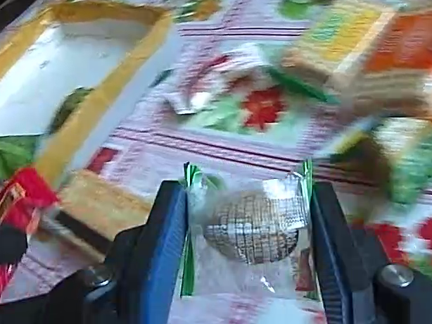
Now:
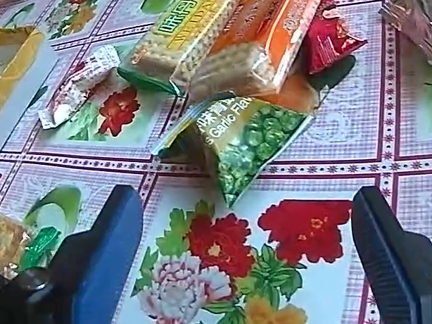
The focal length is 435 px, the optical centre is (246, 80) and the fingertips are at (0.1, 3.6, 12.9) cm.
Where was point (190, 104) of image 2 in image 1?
[353, 115]
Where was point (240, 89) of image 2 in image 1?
[409, 109]
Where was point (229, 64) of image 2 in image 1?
[394, 85]
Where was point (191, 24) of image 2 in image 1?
[345, 38]
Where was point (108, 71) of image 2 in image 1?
[254, 68]
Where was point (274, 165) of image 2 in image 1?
[431, 182]
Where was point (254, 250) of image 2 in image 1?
[407, 255]
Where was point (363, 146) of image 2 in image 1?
out of view
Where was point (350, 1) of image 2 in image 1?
out of view
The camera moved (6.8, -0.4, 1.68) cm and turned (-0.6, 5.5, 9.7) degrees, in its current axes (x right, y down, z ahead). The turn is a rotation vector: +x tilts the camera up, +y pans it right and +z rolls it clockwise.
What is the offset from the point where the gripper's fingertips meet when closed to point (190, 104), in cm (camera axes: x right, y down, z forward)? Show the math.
Same point in image 1: (353, 115)
Lens distortion: small
Without the rotation = (353, 115) rotated by (0.6, -5.5, -9.7) degrees = (314, 95)
Shift in x = 314 - 190 = 124 px
Pixels from centre = 314 - 246 = 68 px
Depth = (focal length × move right - pixels from centre × move ahead) / shift = (435 × 6.8 - 68 × 1.68) / 124 = (2958 - 114.24) / 124 = 2843.76 / 124 = 22.9 cm
Right of the camera = (x - centre x) × depth / focal length = (190 - 246) × 22.9 / 435 = -2.9 cm
Down from the camera = (y - centre y) × depth / focal length = (104 - 80) × 22.9 / 435 = 1.3 cm
Offset = (right, down, depth) - fingertips = (-2.9, 1.3, 22.9) - (0.1, 3.6, 12.9) = (-3.0, -2.3, 10.0) cm
Would the fingertips close on that exact spot? no
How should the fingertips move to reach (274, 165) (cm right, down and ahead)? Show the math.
Same point in image 1: (431, 182)
Lens distortion: too large to triangulate
Depth by eye ≈ 19.9 cm
Right of the camera = (x - centre x) × depth / focal length = (274 - 246) × 19.9 / 435 = 1.3 cm
Down from the camera = (y - centre y) × depth / focal length = (165 - 80) × 19.9 / 435 = 3.9 cm
Offset = (right, down, depth) - fingertips = (1.3, 3.9, 19.9) - (0.1, 3.6, 12.9) = (1.2, 0.3, 7.0) cm
Would the fingertips close on that exact spot? no
